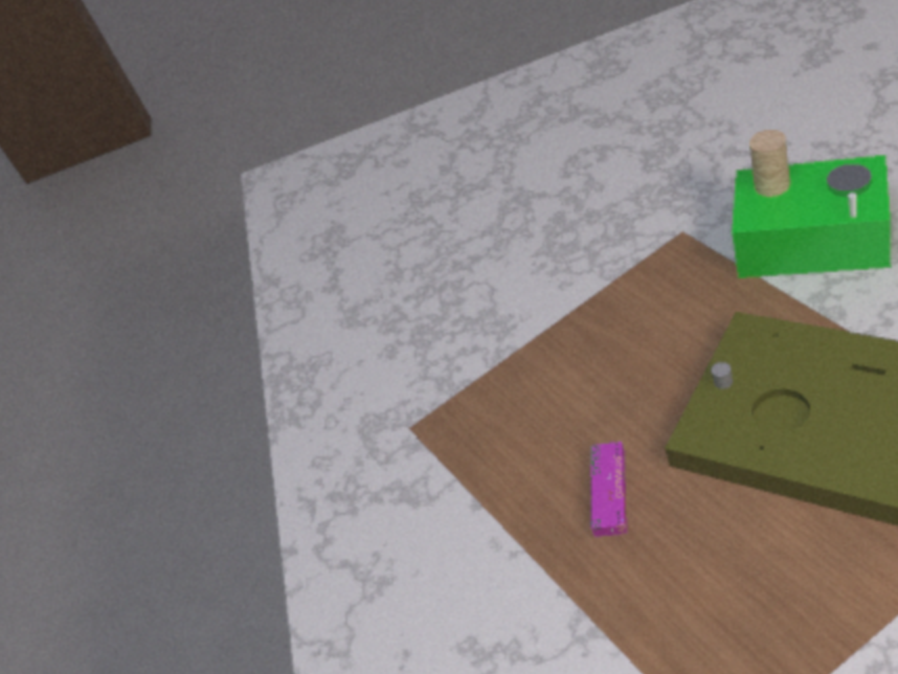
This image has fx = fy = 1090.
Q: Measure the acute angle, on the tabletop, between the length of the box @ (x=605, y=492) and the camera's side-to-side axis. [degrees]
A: 85
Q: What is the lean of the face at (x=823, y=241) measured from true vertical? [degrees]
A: 0
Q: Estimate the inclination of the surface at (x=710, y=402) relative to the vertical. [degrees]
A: 90
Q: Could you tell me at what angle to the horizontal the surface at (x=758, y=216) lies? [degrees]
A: 0
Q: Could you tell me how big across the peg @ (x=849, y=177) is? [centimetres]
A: 4
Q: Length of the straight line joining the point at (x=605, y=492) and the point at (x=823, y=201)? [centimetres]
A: 36
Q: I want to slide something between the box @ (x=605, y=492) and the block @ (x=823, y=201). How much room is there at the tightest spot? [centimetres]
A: 24
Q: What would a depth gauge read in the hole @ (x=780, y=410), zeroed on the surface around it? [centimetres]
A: 1
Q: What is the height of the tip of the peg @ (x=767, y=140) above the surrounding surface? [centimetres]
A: 6
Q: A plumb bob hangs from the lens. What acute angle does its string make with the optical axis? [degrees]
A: 48
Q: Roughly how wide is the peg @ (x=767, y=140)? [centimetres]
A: 3
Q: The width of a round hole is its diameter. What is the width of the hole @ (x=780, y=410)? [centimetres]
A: 5
